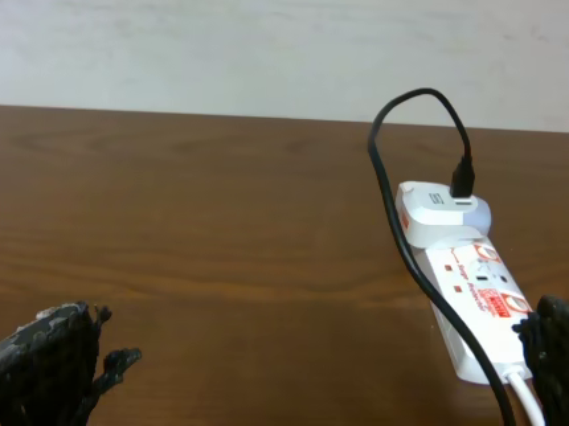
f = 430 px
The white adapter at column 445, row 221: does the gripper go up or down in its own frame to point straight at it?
down
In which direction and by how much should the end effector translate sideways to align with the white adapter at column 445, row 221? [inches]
right: 4.2
